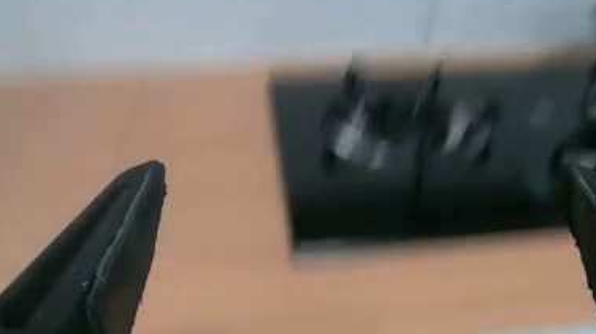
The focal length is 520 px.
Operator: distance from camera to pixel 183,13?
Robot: Approximately 855 millimeters.
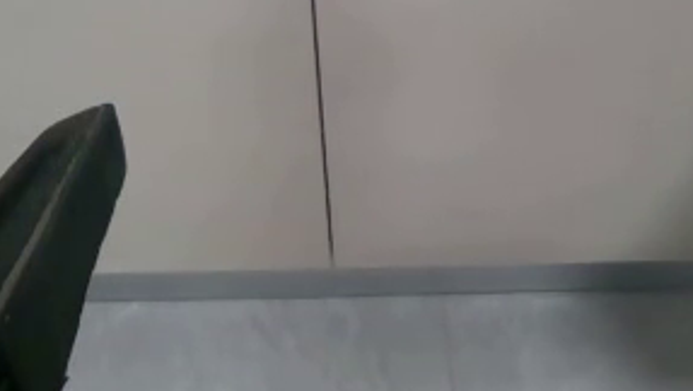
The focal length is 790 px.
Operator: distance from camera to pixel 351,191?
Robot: Approximately 770 millimeters.
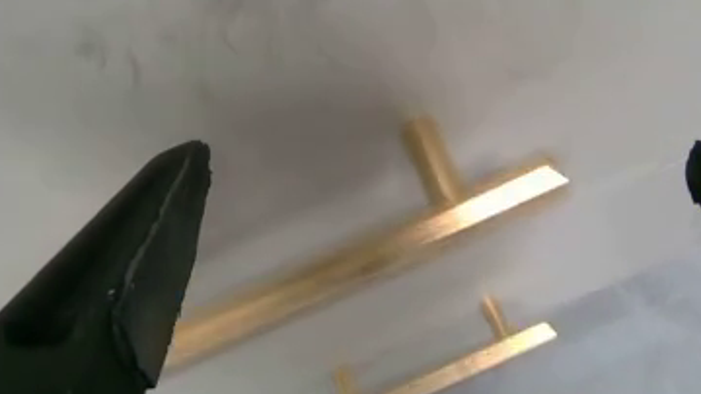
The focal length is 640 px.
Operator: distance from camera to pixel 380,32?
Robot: Approximately 165 millimeters.
